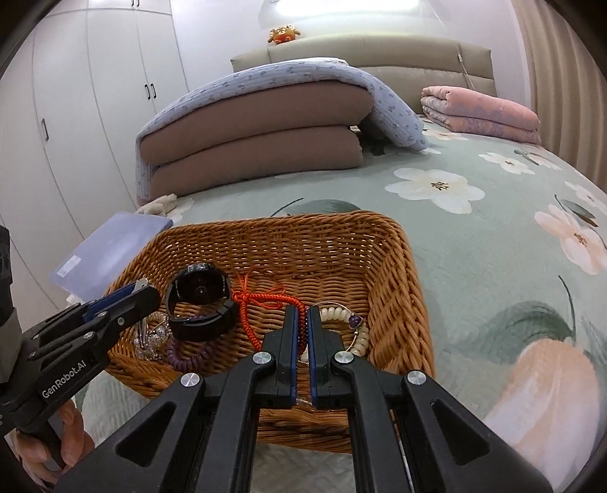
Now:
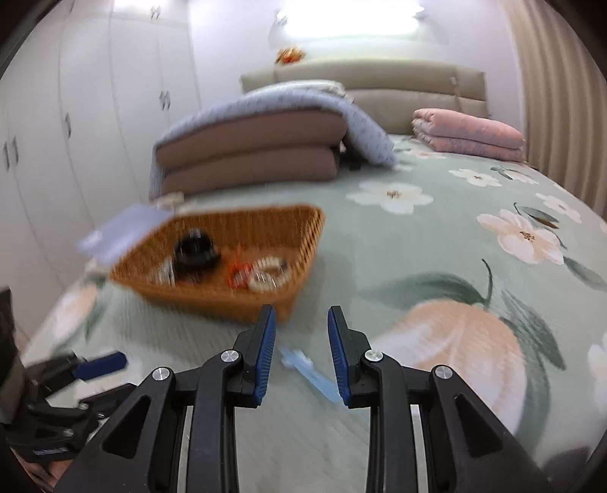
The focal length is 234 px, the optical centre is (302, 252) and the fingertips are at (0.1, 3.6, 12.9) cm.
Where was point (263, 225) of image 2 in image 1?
[299, 242]
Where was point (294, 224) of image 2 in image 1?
[351, 241]
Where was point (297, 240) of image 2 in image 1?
[357, 267]
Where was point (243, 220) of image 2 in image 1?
[266, 234]
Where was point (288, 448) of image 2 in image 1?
out of view
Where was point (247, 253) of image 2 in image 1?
[279, 287]
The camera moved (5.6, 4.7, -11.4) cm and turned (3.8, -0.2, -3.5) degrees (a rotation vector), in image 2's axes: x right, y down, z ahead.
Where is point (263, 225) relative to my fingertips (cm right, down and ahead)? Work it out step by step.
Match in image 1: (299, 242)
Lens distortion: small
Corrected for the turn = (299, 242) rotated by (-3.8, 0.2, 3.5) degrees = (300, 257)
Shift in x = 300 - 263 = 37 px
Pixels from centre = 300 - 302 = -2 px
Depth = (focal length · move right - pixels from centre · move ahead) / shift = (234 · 5.6 - (-2) · (-11.4)) / 37 = (1310.4 - 22.8) / 37 = 1287.6 / 37 = 34.8 cm
Right of the camera ≈ -6.0 cm
Down from the camera ≈ -4.1 cm
From the fingertips = (right, down, depth) - fingertips = (-6.0, -4.1, 34.8) - (0.1, 3.6, 12.9) = (-6.1, -7.7, 21.9) cm
Would the fingertips close on that exact spot? no
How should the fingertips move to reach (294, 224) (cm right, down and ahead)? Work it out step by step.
Match in image 1: (351, 241)
Lens distortion: small
Corrected for the turn = (351, 241) rotated by (-3.8, 0.2, 3.5) degrees = (352, 260)
Shift in x = 352 - 294 = 58 px
Pixels from centre = 352 - 302 = 50 px
Depth = (focal length · move right - pixels from centre · move ahead) / shift = (234 · 5.6 - 50 · (-11.4)) / 58 = (1310.4 - (-570)) / 58 = 1880.4 / 58 = 32.4 cm
Right of the camera = (x - centre x) · depth / focal length = (294 - 302) · 32.4 / 234 = -1.1 cm
Down from the camera = (y - centre y) · depth / focal length = (224 - 252) · 32.4 / 234 = -3.9 cm
From the fingertips = (right, down, depth) - fingertips = (-1.1, -3.9, 32.4) - (0.1, 3.6, 12.9) = (-1.2, -7.5, 19.5) cm
Would the fingertips close on that exact spot? no
